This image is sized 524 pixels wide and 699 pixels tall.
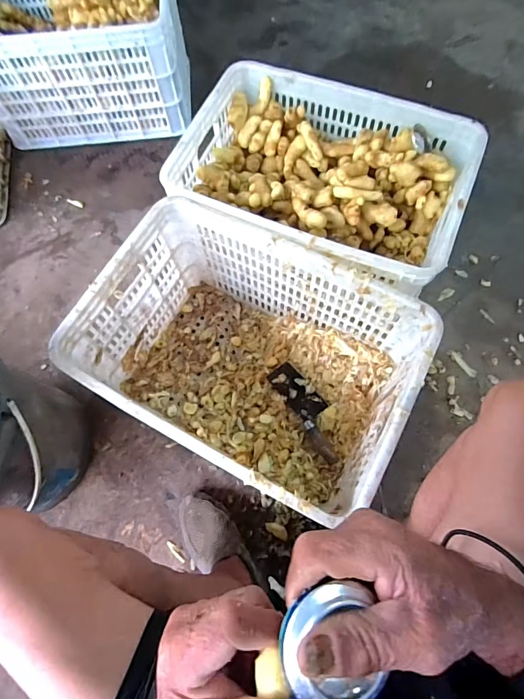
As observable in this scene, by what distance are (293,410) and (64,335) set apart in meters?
0.446

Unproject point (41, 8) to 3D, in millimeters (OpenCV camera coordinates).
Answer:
(-642, -991, 1114)

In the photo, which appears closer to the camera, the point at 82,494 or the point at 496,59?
the point at 82,494

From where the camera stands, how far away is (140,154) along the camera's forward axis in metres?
1.159

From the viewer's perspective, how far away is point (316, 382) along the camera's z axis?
2.622ft

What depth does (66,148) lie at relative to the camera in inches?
44.71

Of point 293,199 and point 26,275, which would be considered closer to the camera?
point 293,199

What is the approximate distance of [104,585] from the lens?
17.07 inches

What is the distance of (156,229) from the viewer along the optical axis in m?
0.686

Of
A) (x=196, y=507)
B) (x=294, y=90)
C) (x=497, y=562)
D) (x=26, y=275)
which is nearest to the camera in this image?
(x=497, y=562)

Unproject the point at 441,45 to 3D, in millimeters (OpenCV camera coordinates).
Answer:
(590, -1000, 1270)

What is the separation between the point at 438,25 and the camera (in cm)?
126.6

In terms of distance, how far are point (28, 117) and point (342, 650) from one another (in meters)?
1.346

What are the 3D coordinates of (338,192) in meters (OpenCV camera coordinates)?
(0.146, -0.299, 0.732)

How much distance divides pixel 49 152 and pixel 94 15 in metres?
0.370

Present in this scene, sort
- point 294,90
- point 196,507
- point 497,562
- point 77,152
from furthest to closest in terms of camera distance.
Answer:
point 77,152 > point 294,90 > point 196,507 > point 497,562

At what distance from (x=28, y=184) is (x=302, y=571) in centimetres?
125.9

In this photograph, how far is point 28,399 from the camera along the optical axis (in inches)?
23.58

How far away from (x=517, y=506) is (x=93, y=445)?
763mm

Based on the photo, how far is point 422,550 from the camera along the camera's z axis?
0.714ft

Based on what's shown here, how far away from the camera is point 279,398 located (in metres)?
0.799

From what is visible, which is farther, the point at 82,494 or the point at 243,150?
the point at 243,150

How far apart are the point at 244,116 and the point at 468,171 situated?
0.469 meters
